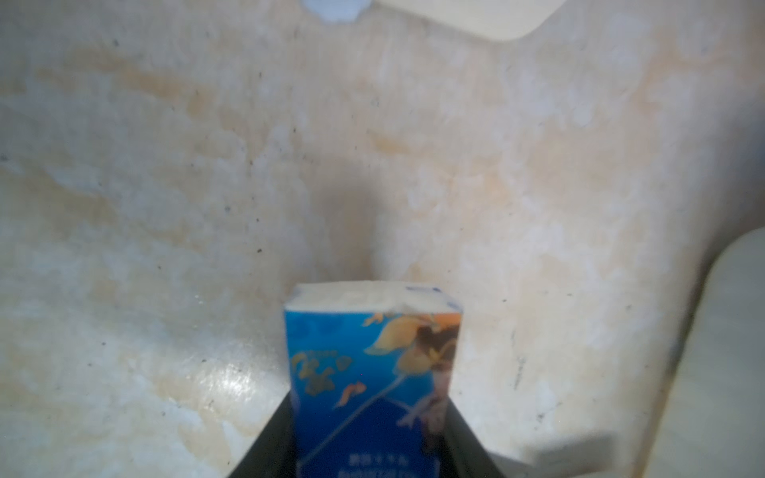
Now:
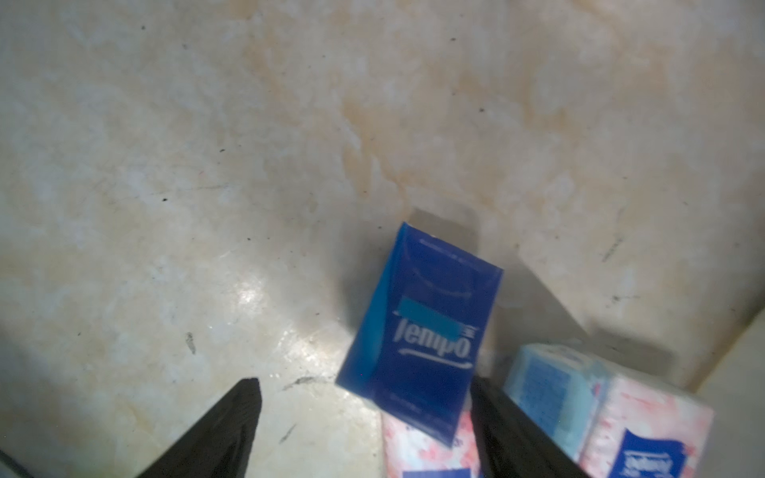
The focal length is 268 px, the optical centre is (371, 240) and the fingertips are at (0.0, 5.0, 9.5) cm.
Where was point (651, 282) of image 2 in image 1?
[567, 382]
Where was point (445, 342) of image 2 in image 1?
out of view
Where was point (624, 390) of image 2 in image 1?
out of view
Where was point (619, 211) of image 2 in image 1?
[511, 335]
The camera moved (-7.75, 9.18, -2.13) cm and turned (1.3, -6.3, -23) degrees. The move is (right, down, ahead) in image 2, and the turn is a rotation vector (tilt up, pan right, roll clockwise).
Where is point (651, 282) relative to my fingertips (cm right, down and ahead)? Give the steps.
Match in image 1: (567, 382)
Lens distortion: small
With the camera's turn undone = (567, 382) rotated by (-1.3, 6.3, 23) degrees = (537, 480)
Parallax in y = 480 - 282 = 198 px
Pixels from centre = 480 - 240 = 240 px
Depth = (focal length * move down - pixels from centre * move ahead) / parallax = (268 * 9.18 - 240 * (-2.13)) / 198 = (2460.24 - (-511.2)) / 198 = 2971.44 / 198 = 15.0 cm
Right of the camera: about 15.8 cm
Down from the camera: about 2.2 cm
From the fingertips = (right, down, depth) - fingertips = (15.8, 2.2, 15.0) - (0.0, 5.0, 9.5) = (15.8, -2.8, 5.5) cm
Between the fingers? no
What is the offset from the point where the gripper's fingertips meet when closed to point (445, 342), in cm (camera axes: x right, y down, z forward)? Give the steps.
Match in image 1: out of view, so can't triangulate
Depth by eye: about 11.3 cm
Right of the camera: about 3.1 cm
Down from the camera: about 4.0 cm
From the fingertips = (right, down, depth) - fingertips = (3.1, 4.0, 11.3) - (0.0, 5.0, 9.5) = (3.1, -1.0, 1.8) cm
Between the fingers? no
